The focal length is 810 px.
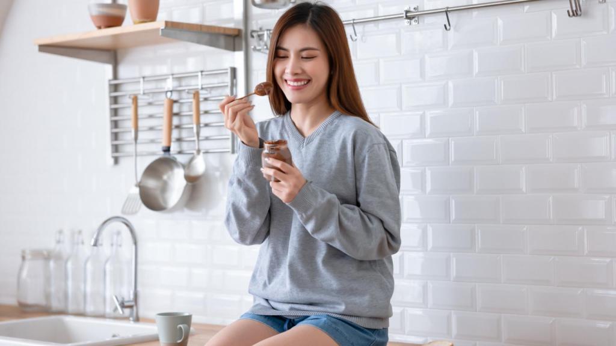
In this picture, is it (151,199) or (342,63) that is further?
(151,199)

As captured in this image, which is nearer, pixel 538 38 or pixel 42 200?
pixel 538 38

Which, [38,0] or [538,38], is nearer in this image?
[538,38]

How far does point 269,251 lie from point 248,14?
100cm

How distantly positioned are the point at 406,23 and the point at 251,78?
566 millimetres

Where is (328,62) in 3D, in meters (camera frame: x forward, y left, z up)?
(1.85, -0.05, 0.26)

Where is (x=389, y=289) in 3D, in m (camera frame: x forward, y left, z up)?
(1.76, -0.18, -0.25)

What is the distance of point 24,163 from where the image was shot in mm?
3166

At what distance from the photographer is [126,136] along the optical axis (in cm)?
287

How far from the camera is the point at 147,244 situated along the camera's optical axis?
280 centimetres

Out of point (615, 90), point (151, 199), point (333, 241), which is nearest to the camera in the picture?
point (333, 241)

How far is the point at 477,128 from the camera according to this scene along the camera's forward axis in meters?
2.14

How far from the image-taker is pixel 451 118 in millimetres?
2174

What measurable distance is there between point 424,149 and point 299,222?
570mm

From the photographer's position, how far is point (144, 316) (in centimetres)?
281

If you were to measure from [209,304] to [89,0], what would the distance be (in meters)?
1.22

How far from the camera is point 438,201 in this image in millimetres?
2201

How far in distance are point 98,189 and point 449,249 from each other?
1.38 metres

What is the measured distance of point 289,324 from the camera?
1.78 m

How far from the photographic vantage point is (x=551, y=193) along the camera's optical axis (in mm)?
2045

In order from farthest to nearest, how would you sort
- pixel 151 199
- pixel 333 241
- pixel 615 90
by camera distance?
pixel 151 199, pixel 615 90, pixel 333 241

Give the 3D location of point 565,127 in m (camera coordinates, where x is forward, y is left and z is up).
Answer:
(2.02, -0.65, 0.11)

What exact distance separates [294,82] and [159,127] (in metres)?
1.04
